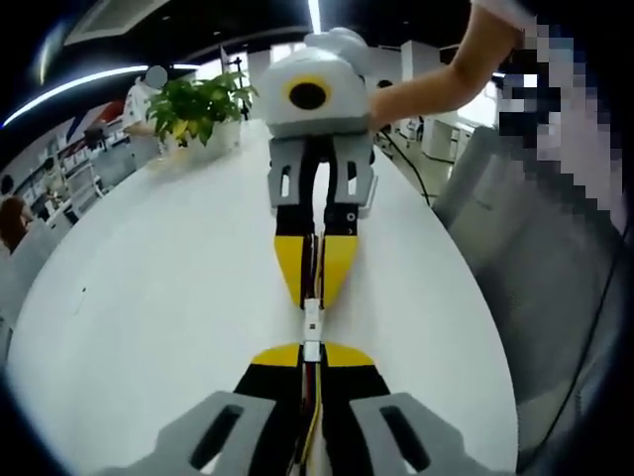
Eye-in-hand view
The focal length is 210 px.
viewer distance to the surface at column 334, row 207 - 139 mm
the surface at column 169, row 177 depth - 541 mm
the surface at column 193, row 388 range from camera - 122 mm
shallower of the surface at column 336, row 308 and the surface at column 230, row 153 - the surface at column 336, row 308
